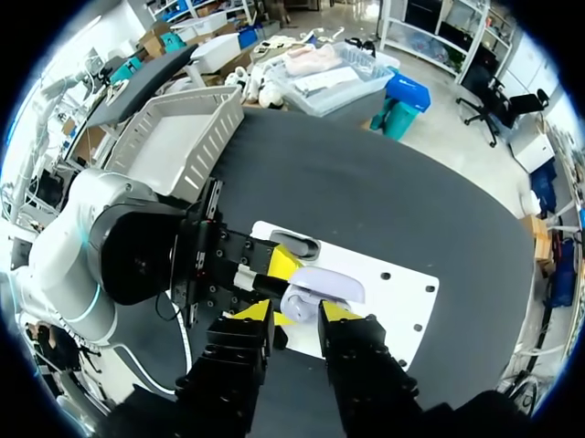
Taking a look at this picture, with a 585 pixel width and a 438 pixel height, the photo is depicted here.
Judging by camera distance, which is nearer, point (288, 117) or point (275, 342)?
point (275, 342)

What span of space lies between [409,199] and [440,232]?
77 millimetres

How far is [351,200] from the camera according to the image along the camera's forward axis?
28.3 centimetres

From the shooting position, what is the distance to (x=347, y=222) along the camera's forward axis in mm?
276

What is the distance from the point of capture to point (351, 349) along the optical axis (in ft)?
0.22

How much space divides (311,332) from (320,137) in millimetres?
319

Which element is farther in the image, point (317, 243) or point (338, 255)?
point (338, 255)

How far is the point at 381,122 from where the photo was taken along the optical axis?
1.10 metres

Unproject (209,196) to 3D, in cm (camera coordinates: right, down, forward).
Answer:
(-6.7, -2.5, 13.7)

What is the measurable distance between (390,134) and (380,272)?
1213mm

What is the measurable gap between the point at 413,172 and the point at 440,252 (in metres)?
0.14

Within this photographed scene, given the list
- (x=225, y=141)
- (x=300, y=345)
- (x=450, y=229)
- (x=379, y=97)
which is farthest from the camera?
(x=379, y=97)

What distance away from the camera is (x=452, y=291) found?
0.751 feet

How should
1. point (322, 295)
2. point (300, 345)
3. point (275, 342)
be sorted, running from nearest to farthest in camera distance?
point (322, 295) < point (275, 342) < point (300, 345)

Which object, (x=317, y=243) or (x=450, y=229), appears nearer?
(x=317, y=243)

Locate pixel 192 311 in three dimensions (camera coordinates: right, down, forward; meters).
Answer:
(-0.095, 0.076, 0.146)

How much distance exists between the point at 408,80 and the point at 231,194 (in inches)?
49.80

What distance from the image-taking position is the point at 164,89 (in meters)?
1.38

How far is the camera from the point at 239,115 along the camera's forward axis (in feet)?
1.09

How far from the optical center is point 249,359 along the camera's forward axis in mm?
61

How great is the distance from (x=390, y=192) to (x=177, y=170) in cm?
41.3

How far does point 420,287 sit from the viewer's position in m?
0.23

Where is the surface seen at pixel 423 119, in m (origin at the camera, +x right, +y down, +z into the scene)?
(1.110, -0.964, 1.210)
